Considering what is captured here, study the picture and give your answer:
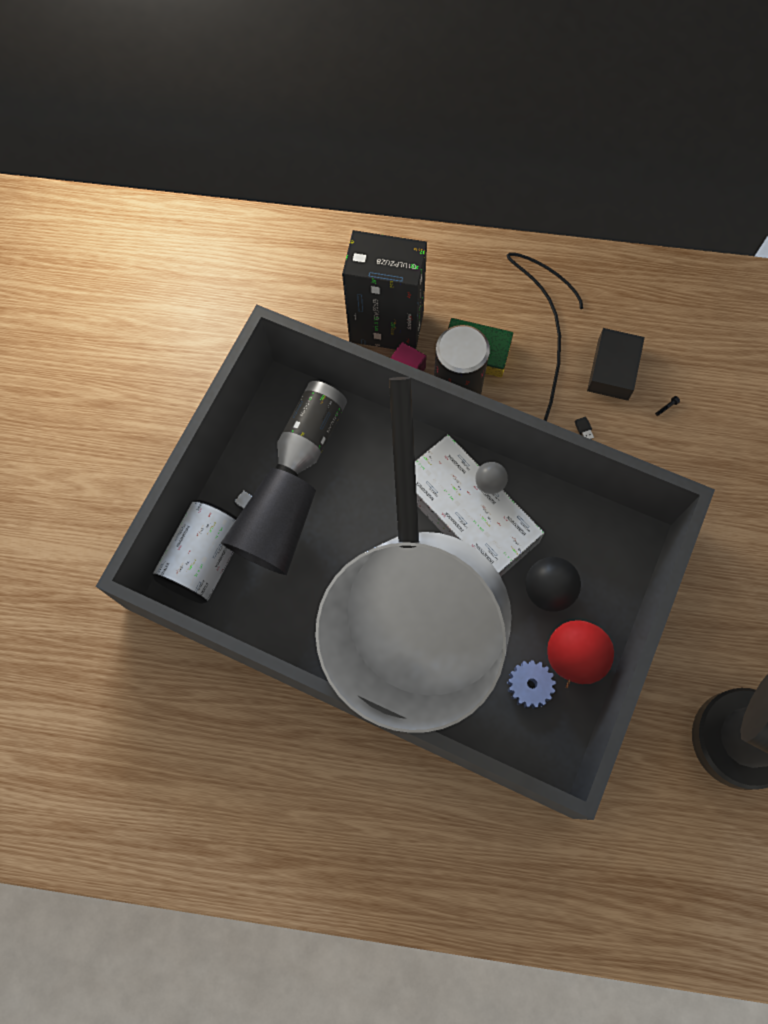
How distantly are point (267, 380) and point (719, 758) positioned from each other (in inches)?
29.15

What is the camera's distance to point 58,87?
4.434 feet

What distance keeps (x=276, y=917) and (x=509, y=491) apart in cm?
58.4

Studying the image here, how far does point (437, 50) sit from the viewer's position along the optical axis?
3.892ft

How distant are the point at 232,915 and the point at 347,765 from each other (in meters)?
0.208

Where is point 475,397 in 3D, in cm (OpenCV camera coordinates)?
(11.1, -13.8, 108.5)

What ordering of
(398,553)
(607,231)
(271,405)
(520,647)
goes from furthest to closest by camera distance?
(607,231), (271,405), (520,647), (398,553)

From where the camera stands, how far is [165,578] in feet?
3.499

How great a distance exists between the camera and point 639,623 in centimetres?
107.5

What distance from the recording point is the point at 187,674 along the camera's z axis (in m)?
1.105

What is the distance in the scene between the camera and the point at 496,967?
1.839m

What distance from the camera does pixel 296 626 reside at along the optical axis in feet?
3.671

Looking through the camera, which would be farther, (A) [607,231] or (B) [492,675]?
(A) [607,231]

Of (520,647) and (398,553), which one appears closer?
(398,553)

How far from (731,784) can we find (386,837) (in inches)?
15.81

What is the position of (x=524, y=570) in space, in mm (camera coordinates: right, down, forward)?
(178, 74, 1137)

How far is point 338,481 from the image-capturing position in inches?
46.39
